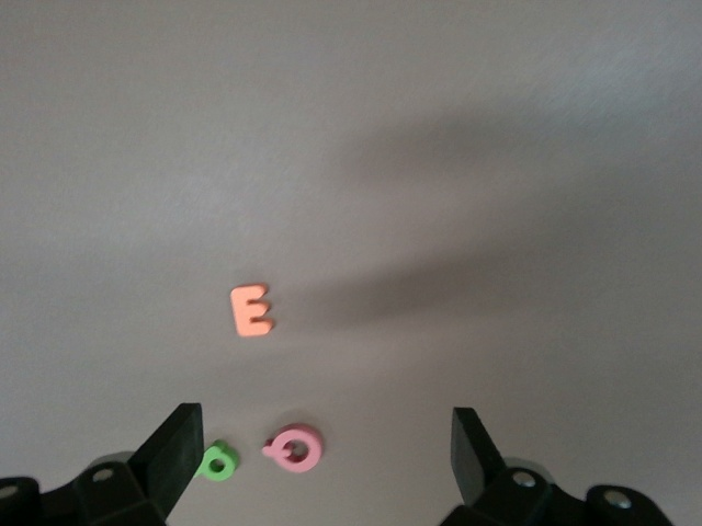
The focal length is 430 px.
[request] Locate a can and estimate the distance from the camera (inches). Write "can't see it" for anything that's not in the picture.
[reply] can't see it
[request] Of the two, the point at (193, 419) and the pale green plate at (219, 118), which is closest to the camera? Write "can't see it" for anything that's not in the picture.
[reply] can't see it
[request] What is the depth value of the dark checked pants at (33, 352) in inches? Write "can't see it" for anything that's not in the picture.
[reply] can't see it
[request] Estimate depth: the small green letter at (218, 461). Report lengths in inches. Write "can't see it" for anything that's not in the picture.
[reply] Around 11.6in
